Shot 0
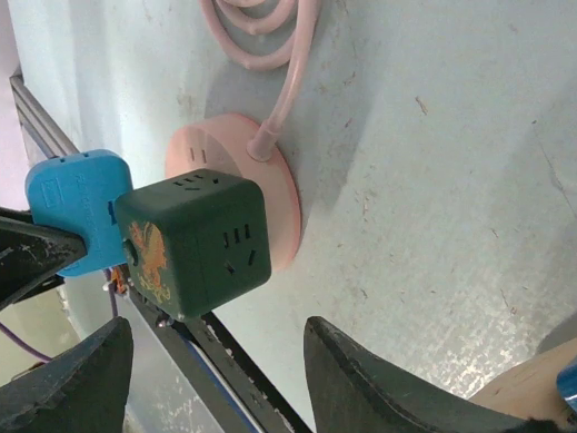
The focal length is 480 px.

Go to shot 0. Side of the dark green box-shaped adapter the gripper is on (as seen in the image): right
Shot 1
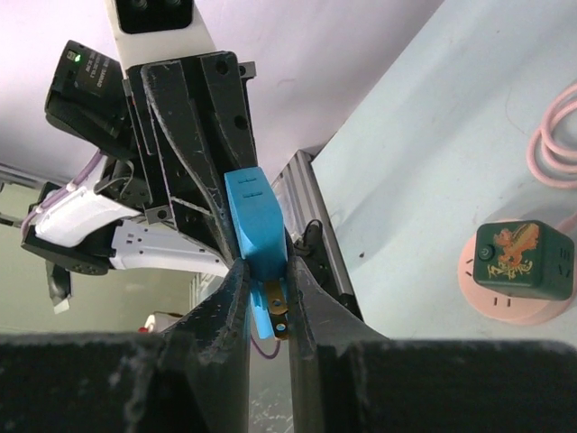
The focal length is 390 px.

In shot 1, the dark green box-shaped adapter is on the right.
